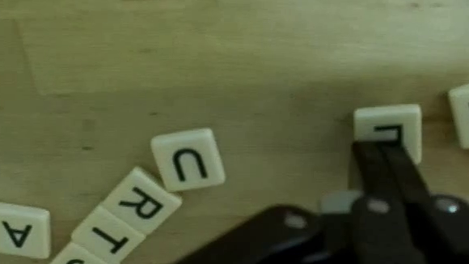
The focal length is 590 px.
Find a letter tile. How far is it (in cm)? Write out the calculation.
Location: (390, 121)
Edges: (353, 134), (422, 134)
Size in the image = 422 − 353 = 69 px
Actual size ≈ 1.9 cm
Distance = focal length × actual size / size in the image = 590 × 1.9 / 69 = 16.2 cm
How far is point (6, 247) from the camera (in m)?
0.20
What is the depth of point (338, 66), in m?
0.16
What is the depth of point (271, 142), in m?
0.18
